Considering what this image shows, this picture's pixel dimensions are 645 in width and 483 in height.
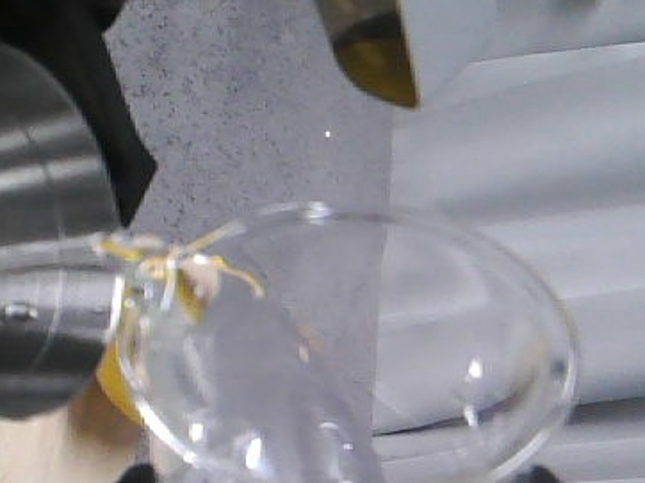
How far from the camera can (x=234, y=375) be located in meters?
0.111

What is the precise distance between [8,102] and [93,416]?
0.223m

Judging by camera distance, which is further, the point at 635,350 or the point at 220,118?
the point at 635,350

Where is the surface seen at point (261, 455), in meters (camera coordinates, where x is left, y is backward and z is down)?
(0.008, -0.116, 0.029)

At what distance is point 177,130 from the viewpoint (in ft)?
1.578

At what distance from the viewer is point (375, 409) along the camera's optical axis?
13.4 centimetres

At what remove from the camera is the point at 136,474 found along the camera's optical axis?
0.359 ft

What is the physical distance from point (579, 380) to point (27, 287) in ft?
1.796

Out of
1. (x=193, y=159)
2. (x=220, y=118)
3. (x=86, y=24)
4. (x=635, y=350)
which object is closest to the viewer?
(x=86, y=24)

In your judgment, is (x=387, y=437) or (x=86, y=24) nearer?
(x=387, y=437)

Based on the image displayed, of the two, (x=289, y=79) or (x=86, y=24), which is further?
(x=289, y=79)

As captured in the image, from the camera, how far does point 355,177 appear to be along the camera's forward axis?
2.412 ft

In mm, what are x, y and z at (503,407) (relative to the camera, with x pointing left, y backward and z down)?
(-29, -140, 27)

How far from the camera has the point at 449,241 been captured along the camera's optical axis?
13.9 centimetres

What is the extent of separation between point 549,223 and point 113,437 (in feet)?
1.657

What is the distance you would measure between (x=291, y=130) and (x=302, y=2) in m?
0.121

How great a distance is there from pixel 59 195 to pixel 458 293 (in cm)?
7.6

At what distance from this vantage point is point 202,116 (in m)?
0.509

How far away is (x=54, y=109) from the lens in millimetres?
154

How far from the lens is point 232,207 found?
0.524 m

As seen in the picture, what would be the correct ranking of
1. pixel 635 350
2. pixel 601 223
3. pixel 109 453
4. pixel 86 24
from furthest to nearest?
pixel 601 223 → pixel 635 350 → pixel 109 453 → pixel 86 24

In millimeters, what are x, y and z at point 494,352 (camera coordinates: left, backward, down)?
(-29, -144, 18)

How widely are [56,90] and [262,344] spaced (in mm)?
66
